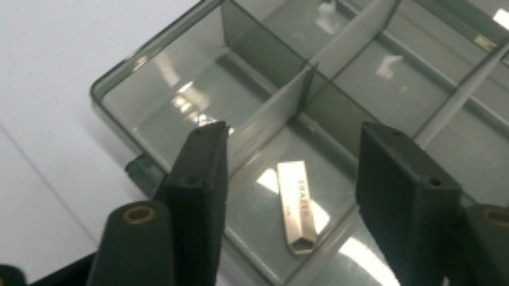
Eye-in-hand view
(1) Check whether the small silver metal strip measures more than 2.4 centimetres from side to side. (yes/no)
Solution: No
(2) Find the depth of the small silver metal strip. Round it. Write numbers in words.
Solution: Fifteen centimetres
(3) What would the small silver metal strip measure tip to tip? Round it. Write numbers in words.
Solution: Four centimetres
